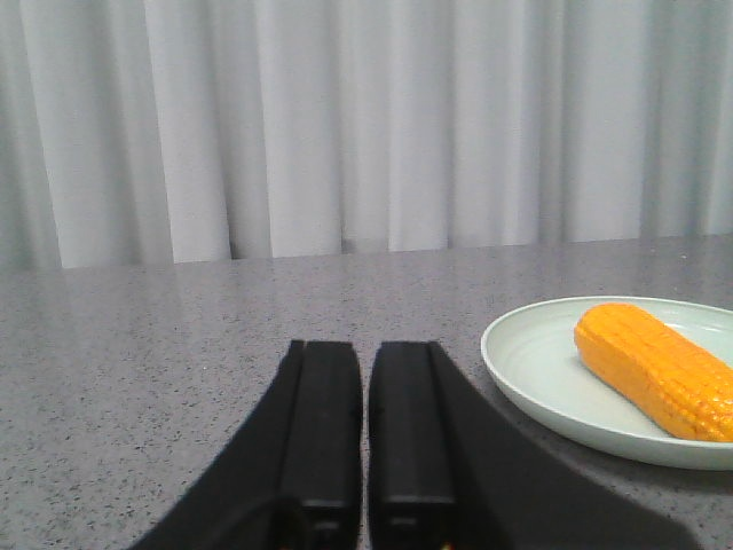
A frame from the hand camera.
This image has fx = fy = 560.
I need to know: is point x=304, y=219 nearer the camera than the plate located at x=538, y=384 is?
no

